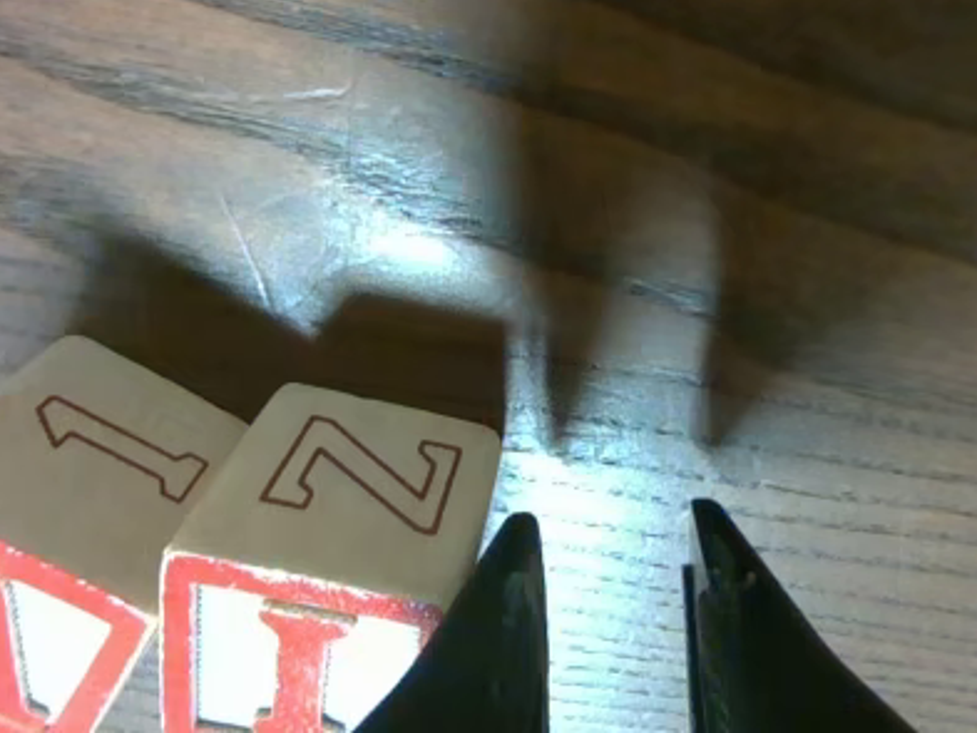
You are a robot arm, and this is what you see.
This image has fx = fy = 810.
Before approaching the cube, the arm must first move 0.061 metres left and 0.010 metres up.
